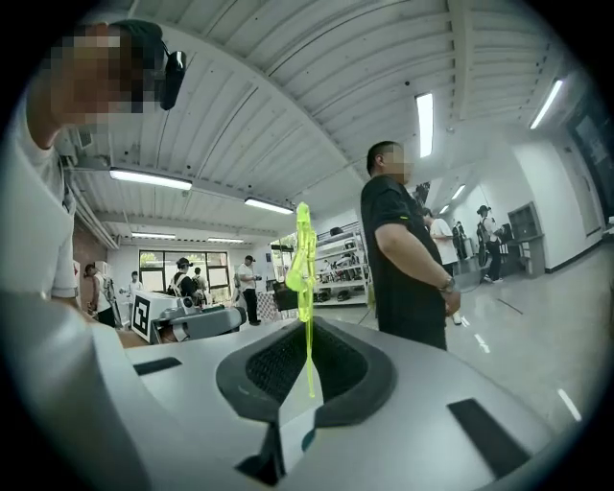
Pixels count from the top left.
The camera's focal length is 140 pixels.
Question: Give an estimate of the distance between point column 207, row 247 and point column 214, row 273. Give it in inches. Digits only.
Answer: 42.6

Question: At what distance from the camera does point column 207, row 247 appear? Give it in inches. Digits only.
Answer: 200.7

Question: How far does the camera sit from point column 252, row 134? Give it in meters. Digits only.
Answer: 1.593

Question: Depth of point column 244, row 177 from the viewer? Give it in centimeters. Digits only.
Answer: 240.4

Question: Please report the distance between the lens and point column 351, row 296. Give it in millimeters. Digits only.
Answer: 4074

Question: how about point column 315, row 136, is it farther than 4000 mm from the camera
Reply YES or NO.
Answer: NO

